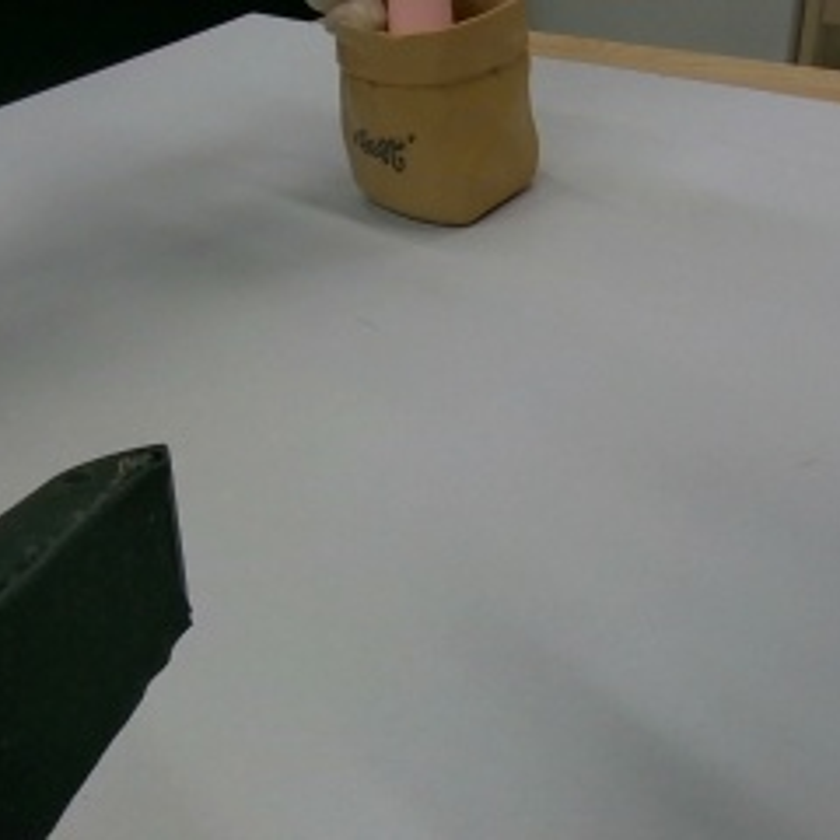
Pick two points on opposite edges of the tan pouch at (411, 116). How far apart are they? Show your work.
Real span ≈ 7.7 cm
Opposite edges: (343, 122), (531, 106)
Span in the image = √((531 - 343)² + (122 - 106)²) = 189 px
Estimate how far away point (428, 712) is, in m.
0.160
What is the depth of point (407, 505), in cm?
20.5
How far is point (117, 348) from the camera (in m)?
0.283
